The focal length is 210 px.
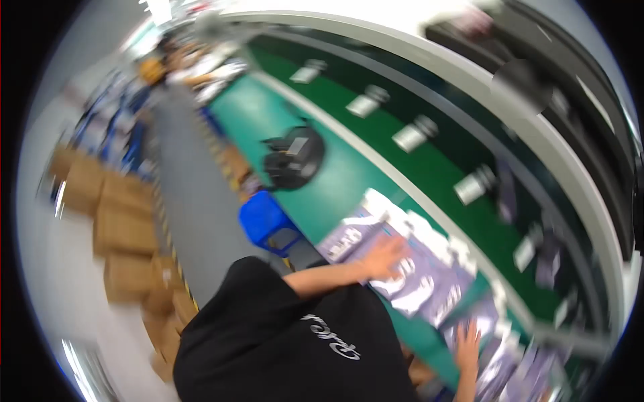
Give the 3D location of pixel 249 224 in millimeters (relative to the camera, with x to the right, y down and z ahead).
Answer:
(-518, 119, 1181)

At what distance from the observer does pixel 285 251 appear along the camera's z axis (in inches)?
58.57

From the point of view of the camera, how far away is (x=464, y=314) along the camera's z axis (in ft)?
1.506

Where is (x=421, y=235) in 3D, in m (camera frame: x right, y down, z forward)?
(0.268, 0.096, 0.594)

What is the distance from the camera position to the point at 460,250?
549 mm

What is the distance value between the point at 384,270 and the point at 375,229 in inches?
4.88

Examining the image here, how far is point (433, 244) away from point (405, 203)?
0.546ft

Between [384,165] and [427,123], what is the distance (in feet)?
0.792

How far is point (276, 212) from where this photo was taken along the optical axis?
3.970ft

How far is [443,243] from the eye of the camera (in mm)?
587

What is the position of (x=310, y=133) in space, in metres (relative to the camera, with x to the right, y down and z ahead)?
(-0.096, -0.287, 0.791)

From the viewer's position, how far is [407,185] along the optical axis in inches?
26.18

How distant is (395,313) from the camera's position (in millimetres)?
522

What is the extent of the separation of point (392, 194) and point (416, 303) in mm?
361

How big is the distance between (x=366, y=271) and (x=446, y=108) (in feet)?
2.541

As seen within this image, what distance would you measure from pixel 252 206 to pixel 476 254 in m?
1.184

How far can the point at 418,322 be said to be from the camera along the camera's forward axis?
0.504m

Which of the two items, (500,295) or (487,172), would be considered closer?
(500,295)

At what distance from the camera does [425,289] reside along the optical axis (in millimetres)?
521
